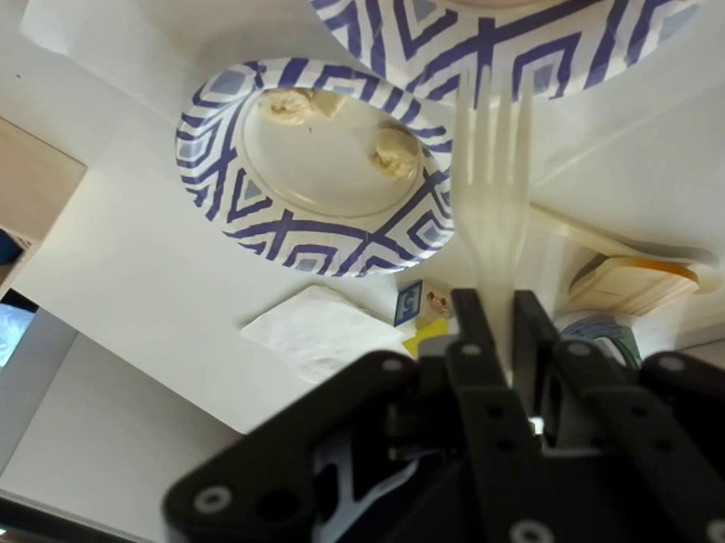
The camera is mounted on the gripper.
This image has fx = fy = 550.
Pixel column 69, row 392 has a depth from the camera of 39in.
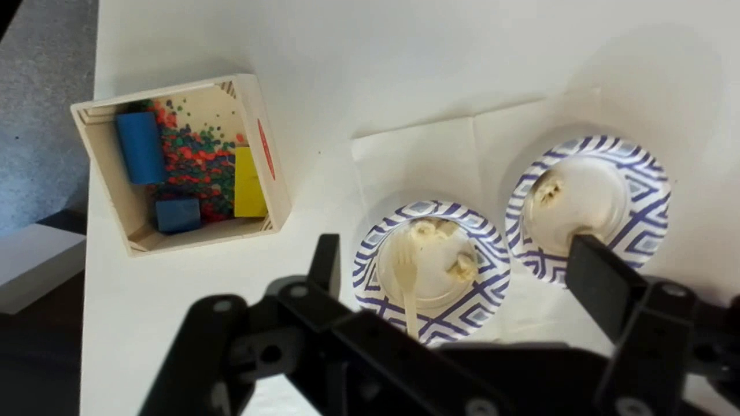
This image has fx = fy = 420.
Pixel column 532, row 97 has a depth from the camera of 15in.
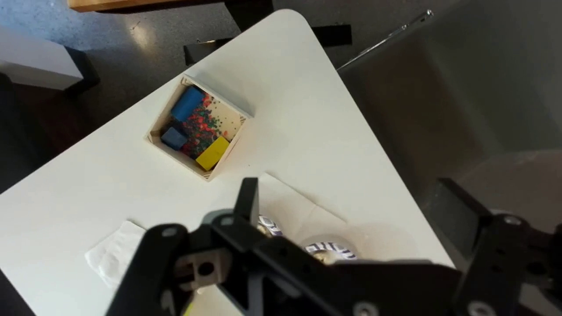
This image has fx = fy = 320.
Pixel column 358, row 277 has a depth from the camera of 4in.
